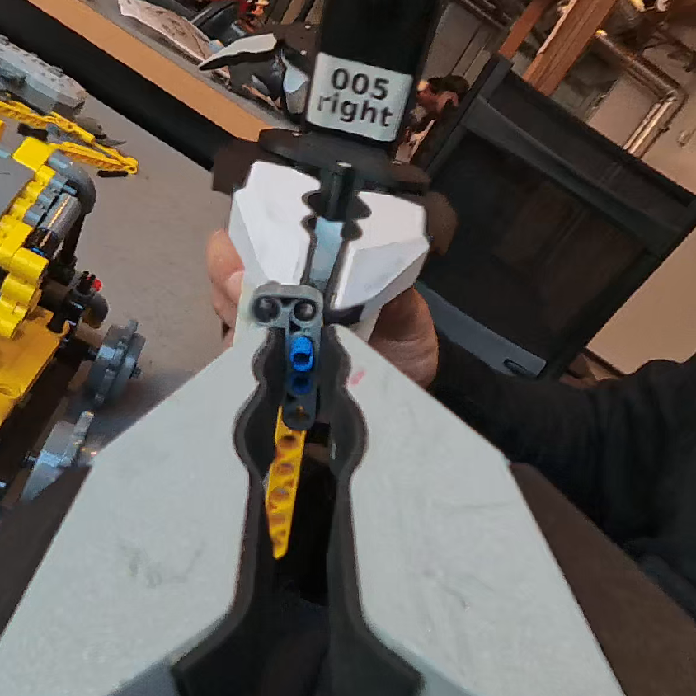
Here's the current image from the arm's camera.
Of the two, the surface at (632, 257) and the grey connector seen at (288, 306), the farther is the surface at (632, 257).
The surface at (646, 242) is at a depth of 116.2 cm.
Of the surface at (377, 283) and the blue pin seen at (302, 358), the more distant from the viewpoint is the surface at (377, 283).
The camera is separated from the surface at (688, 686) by 6.6 cm.
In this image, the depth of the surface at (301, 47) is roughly 83.3 cm.
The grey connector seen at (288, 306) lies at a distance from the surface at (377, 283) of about 4.8 cm.
